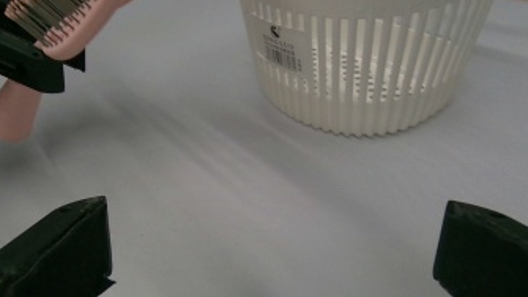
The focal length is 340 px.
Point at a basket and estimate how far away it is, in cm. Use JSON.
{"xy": [369, 65], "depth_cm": 18.4}
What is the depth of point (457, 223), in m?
0.085
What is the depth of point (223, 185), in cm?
22.3
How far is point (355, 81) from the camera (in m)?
0.197
